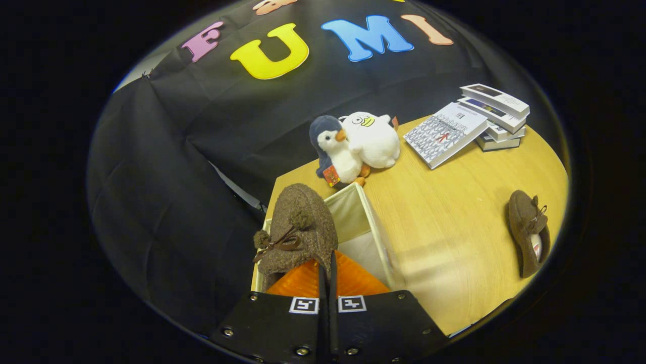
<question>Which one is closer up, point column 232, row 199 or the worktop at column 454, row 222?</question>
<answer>worktop at column 454, row 222</answer>
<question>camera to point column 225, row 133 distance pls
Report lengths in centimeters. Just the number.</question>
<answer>65.9</answer>
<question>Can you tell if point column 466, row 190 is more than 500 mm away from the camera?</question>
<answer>no</answer>
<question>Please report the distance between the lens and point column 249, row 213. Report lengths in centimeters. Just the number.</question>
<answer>85.9</answer>
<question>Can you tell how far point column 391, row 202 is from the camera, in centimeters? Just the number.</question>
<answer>38.0</answer>
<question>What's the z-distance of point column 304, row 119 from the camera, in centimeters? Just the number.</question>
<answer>66.3</answer>
